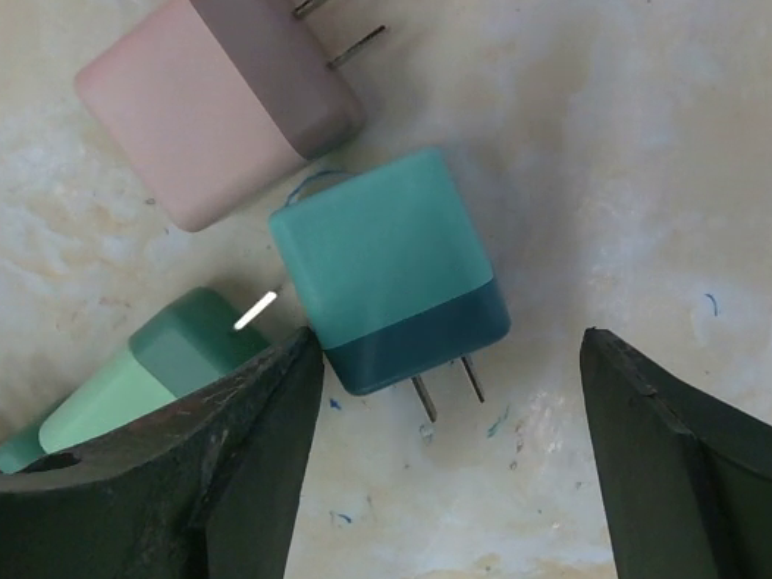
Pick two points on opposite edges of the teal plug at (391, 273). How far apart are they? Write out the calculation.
Physical span: about 4.5 cm
Endpoints: (350, 179), (432, 367)
Apparent span = sqrt((432 - 350)^2 + (367 - 179)^2) = 205 px
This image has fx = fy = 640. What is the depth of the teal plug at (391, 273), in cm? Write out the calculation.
Distance from the camera = focal length * physical span / apparent span = 640 * 4.5 / 205 = 14.0 cm
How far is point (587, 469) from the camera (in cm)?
17.6
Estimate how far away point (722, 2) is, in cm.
15.2
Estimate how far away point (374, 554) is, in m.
0.180
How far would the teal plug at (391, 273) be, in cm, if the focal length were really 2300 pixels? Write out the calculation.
Distance from the camera = focal length * physical span / apparent span = 2300 * 4.5 / 205 = 50.5 cm
